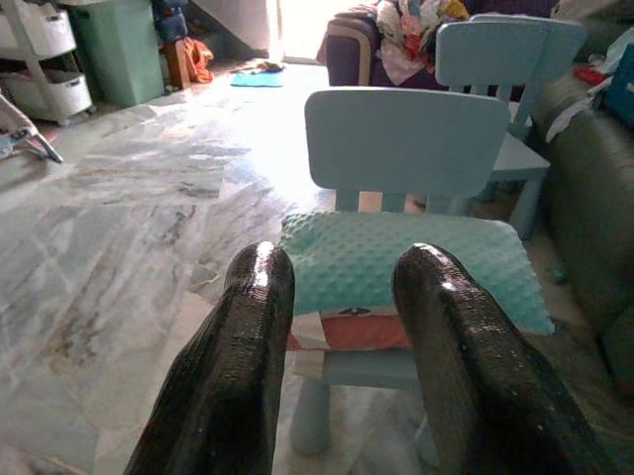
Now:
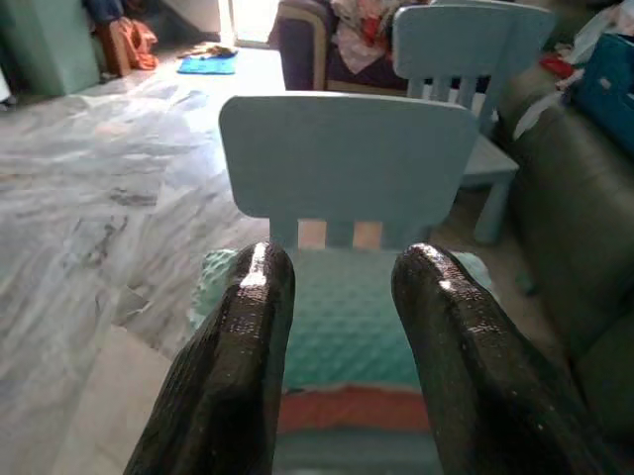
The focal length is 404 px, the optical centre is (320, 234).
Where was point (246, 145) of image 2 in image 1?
[322, 128]
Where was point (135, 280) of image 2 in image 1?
[204, 257]
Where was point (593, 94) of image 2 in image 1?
[621, 97]
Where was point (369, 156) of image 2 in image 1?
[421, 138]
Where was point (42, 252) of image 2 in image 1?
[125, 232]
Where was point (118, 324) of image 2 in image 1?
[192, 291]
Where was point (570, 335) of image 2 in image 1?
[595, 313]
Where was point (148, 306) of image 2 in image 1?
[216, 277]
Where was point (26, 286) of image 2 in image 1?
[115, 258]
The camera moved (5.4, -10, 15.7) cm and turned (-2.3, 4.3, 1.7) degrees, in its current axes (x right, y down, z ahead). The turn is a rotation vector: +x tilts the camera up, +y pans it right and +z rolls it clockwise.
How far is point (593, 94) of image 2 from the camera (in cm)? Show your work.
Same point in image 1: (621, 97)
Lens distortion: small
With the camera's turn undone = (621, 97) rotated by (2.3, -4.3, -1.7) degrees = (576, 78)
Parallax in x = 576 - 593 = -17 px
Pixels from centre = 576 - 320 = 256 px
Depth = (focal length * move right - pixels from centre * move ahead) / parallax = (404 * 5.4 - 256 * 15.7) / (-17) = (2181.6 - 4019.2) / (-17) = -1837.6 / (-17) = 108.1 cm
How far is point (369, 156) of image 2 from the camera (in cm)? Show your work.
Same point in image 1: (421, 138)
Lens distortion: small
With the camera's turn undone = (421, 138) rotated by (2.3, -4.3, -1.7) degrees = (387, 120)
Parallax in y = 120 - 156 = -36 px
Pixels from centre = 120 - 234 = -114 px
Depth = (focal length * move down - pixels from centre * move ahead) / parallax = (404 * (-10) - (-114) * 15.7) / (-36) = (-4040 - (-1789.8)) / (-36) = -2250.2 / (-36) = 62.5 cm
